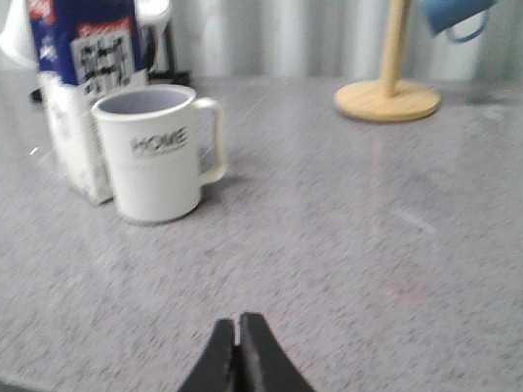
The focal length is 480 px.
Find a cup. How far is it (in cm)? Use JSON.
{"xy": [145, 124], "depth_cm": 36.4}
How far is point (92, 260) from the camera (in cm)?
37.9
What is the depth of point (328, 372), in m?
0.269
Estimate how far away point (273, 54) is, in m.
0.789
